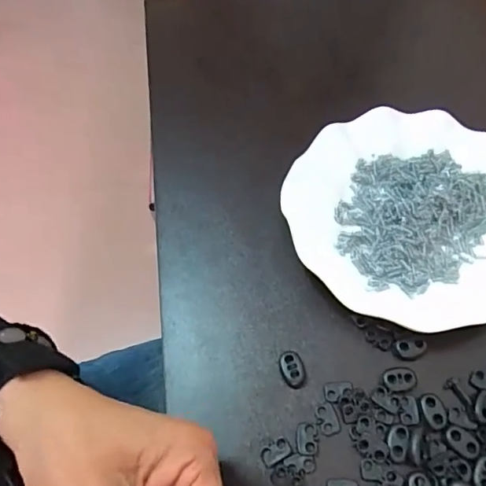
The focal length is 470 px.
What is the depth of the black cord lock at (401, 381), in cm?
29.8
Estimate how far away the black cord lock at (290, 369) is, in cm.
30.1
